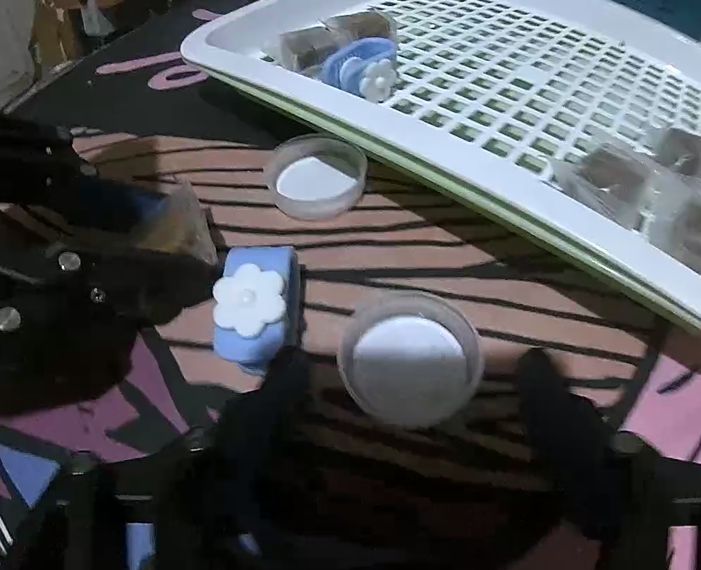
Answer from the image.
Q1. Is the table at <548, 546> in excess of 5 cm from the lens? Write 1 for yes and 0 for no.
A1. 1

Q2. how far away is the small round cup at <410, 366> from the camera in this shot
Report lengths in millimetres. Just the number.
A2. 130

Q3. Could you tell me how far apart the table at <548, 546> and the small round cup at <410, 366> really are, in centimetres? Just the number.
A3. 6.9

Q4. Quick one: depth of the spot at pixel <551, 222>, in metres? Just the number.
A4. 0.113

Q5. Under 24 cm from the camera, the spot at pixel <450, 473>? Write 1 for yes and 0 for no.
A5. 1

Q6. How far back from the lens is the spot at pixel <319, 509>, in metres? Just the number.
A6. 0.108

